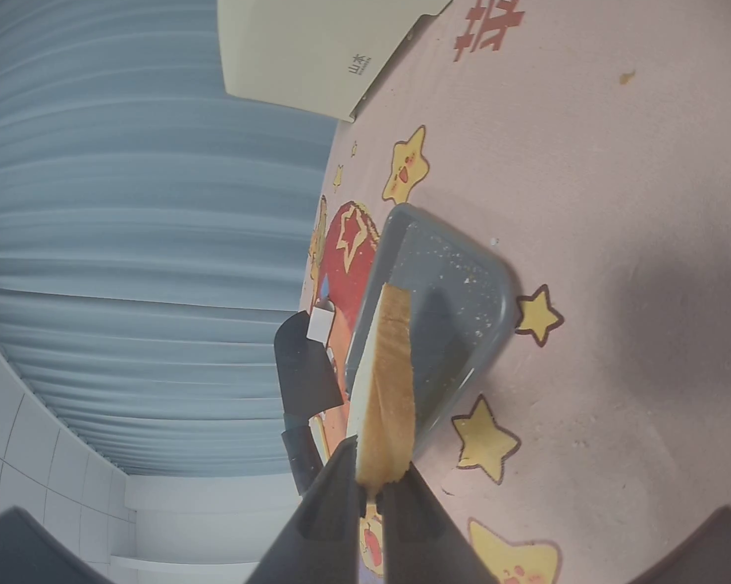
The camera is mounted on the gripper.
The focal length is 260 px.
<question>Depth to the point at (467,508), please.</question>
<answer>9.0 centimetres</answer>
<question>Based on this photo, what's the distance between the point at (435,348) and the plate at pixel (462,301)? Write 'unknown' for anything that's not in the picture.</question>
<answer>2.9 centimetres</answer>
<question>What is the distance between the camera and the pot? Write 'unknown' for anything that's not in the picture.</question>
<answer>unknown</answer>
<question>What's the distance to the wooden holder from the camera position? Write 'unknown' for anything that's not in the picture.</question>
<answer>unknown</answer>
